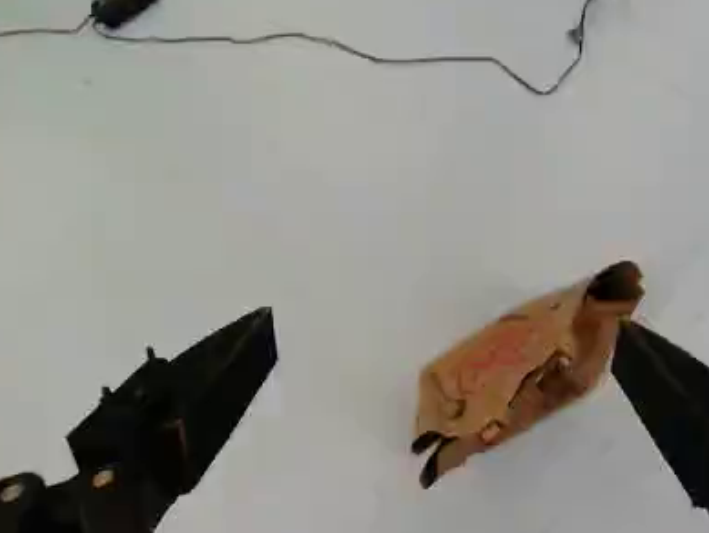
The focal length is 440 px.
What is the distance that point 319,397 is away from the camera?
0.955m

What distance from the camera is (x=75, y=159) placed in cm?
134.0

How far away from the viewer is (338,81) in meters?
1.162

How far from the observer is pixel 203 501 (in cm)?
97.7

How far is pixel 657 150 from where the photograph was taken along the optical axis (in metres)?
0.856

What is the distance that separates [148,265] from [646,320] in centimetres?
113.2

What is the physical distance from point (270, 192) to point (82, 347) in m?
0.552

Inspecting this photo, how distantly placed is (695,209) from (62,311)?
147.7 cm

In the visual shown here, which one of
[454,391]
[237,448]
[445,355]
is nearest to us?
[454,391]

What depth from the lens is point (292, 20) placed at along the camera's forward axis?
49.92 inches

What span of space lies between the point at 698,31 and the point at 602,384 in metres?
0.896

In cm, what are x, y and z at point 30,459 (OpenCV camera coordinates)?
(-69.2, 41.3, 112.4)

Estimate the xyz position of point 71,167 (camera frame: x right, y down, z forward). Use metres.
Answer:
(-0.756, -0.278, 1.336)

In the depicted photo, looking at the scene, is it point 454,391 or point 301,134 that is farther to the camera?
point 301,134

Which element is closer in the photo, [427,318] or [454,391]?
[454,391]

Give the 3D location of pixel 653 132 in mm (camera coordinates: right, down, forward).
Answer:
(677, -305, 869)

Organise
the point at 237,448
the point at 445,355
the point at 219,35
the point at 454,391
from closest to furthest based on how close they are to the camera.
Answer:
the point at 454,391, the point at 445,355, the point at 237,448, the point at 219,35

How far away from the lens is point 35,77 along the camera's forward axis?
1.490 meters

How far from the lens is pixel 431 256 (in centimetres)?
95.8

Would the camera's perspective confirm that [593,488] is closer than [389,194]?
Yes

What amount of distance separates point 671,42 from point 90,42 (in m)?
1.683

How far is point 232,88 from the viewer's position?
1.256 meters

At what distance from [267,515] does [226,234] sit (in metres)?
0.609
